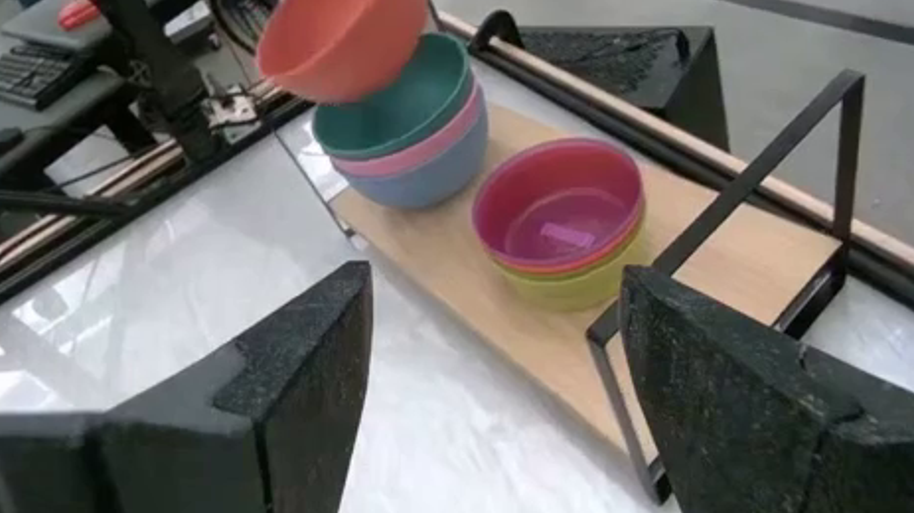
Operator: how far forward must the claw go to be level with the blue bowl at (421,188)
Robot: 40.4 centimeters.
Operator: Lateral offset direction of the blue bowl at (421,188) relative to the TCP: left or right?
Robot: Left.
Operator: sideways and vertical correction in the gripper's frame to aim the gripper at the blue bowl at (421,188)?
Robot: Left 2.7 centimeters, down 14.0 centimeters.
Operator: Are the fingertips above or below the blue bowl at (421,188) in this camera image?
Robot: Below.
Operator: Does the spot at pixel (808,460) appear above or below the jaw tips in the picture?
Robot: Below.
